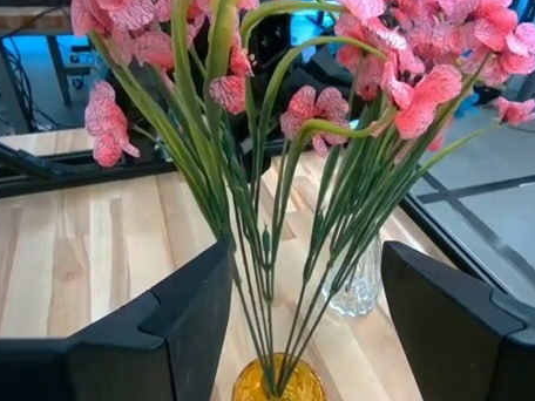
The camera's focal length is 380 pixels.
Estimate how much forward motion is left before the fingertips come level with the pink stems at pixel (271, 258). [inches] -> 3.8 in
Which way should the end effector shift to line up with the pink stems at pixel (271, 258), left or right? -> Left
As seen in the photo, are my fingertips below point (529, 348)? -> No
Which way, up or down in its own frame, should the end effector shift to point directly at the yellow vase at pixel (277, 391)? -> Down
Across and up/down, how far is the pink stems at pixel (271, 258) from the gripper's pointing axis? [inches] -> 0.6 in to the left, then 2.2 in down
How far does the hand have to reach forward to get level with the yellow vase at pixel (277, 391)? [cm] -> 10.7 cm
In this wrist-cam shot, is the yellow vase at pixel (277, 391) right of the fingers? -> No
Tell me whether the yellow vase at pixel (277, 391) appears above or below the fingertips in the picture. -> Below
